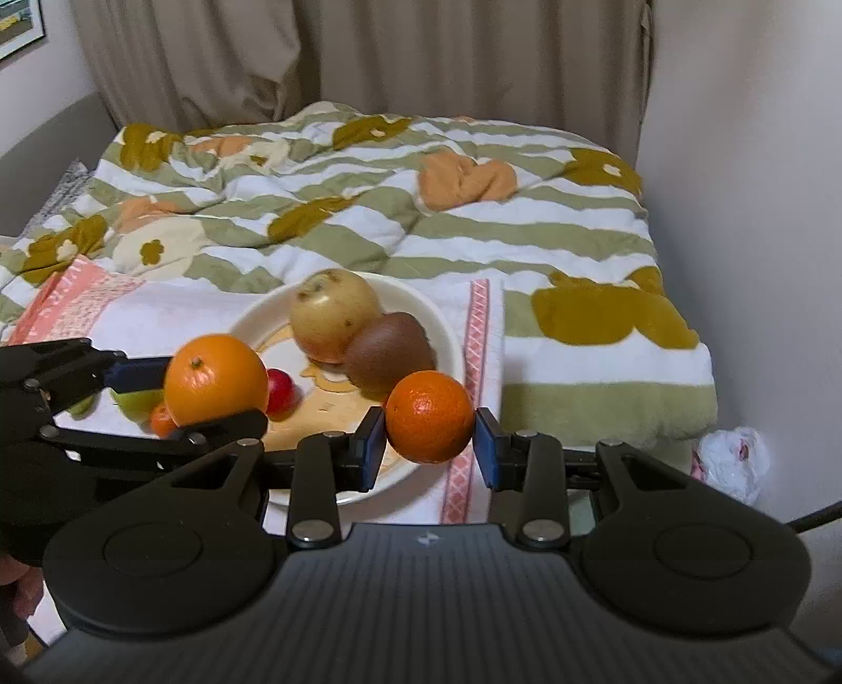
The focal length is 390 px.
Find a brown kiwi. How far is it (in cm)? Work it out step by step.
Pixel: (393, 348)
Endpoints: (346, 372), (425, 334)
Span in pixels = √((425 − 346)² + (372 − 334)²) = 88 px
Real span ≈ 6.2 cm
Distance = focal length × real span / span in pixels = 390 × 6.2 / 88 = 27.5 cm
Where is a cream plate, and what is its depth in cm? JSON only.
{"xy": [331, 402], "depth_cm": 28.7}
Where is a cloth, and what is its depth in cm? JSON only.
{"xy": [568, 65], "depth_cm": 102.3}
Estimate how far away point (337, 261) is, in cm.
63.8
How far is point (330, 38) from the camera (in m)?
1.03
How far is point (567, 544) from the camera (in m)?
0.05
